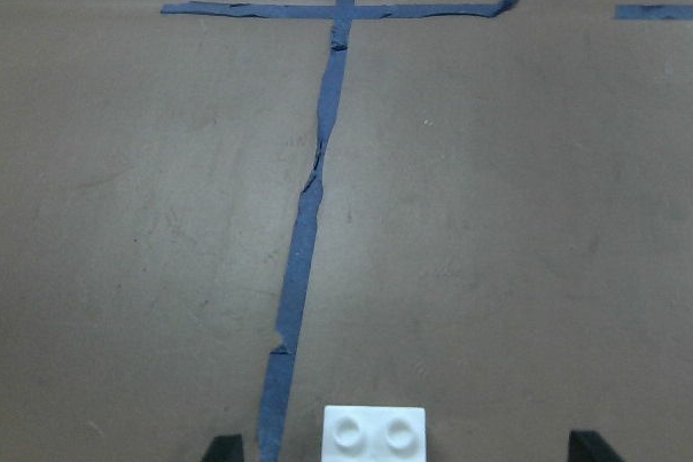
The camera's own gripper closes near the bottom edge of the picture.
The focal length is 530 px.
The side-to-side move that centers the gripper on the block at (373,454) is 1 cm left.
